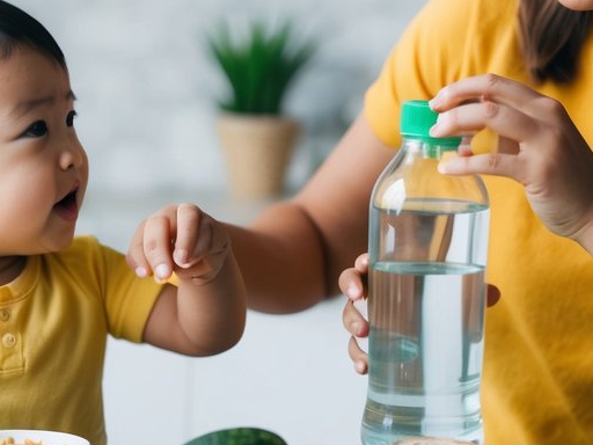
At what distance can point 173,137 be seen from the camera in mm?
2903

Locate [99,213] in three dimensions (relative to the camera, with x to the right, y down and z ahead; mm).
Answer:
(-381, -17, 2623)

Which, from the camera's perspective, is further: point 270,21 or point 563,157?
point 270,21

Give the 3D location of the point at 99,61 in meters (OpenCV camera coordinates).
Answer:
(-0.42, -0.34, 2.87)

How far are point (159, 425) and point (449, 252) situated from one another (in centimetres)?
108

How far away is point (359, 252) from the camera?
5.31 feet

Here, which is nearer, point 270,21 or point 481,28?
point 481,28

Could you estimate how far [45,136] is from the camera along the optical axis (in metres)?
1.24

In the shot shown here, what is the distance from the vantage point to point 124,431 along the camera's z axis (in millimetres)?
2351

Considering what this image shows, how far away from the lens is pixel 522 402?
147cm

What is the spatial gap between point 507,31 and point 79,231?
1.09m

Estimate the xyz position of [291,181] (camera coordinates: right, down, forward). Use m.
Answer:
(-0.01, -0.09, 2.81)

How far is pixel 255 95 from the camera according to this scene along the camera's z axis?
269cm

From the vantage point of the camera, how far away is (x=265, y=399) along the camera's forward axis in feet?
7.66

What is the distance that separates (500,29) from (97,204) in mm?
1406

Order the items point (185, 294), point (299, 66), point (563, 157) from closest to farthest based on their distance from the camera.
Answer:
point (563, 157), point (185, 294), point (299, 66)

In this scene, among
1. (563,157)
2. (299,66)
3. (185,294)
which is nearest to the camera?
(563,157)

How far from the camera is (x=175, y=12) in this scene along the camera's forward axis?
285 centimetres

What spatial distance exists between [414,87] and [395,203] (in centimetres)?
22

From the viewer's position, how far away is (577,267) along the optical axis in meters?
1.42

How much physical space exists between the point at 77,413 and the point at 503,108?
0.52 m

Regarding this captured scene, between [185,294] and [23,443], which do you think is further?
[185,294]

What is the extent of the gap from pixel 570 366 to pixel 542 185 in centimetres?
44
